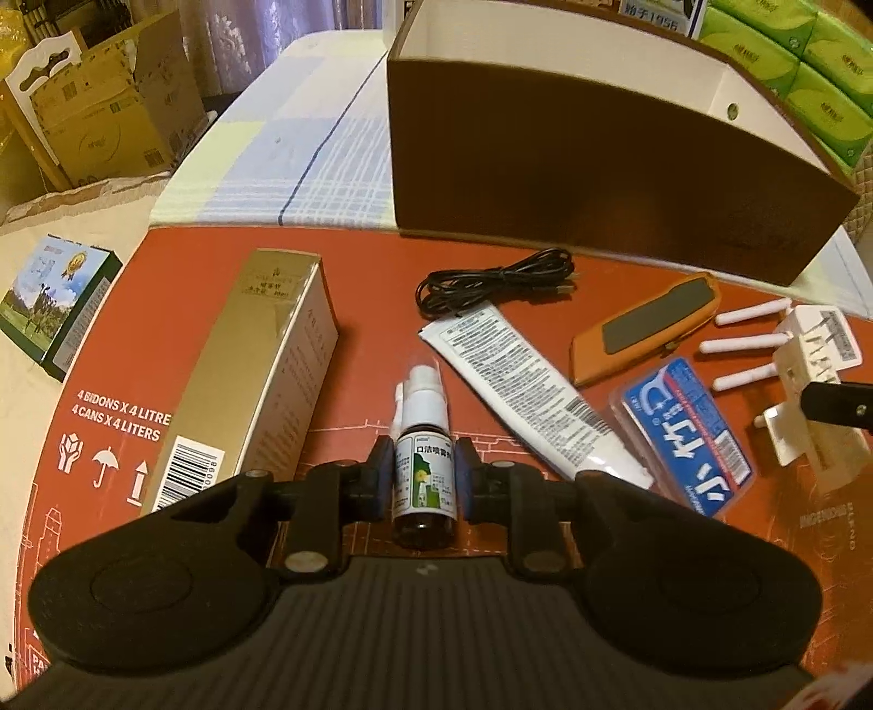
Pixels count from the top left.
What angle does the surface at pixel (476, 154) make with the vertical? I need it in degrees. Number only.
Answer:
0
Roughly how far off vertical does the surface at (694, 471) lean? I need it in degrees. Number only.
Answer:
89
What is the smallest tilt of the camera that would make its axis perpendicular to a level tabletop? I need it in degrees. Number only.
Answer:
28
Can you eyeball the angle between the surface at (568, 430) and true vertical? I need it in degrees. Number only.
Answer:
64
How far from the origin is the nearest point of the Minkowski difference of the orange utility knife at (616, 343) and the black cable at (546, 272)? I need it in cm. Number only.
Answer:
3.1
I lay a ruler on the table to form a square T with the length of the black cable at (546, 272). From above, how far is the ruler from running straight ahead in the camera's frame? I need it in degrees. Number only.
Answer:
13
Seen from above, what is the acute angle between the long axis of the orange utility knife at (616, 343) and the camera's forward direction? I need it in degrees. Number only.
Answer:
59
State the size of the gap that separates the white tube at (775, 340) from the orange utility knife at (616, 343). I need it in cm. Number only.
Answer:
0.9
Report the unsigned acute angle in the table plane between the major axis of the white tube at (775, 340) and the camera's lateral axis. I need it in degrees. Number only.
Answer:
1
